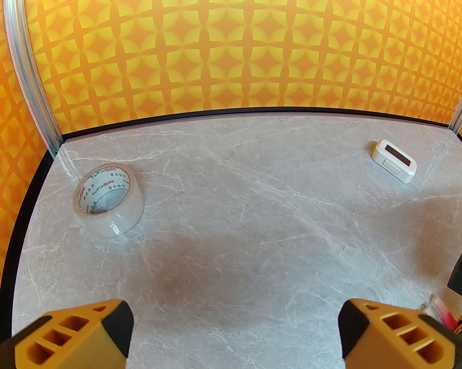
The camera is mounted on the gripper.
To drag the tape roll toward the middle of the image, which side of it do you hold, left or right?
Right.
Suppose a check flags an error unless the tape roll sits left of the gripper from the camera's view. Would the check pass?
Yes.
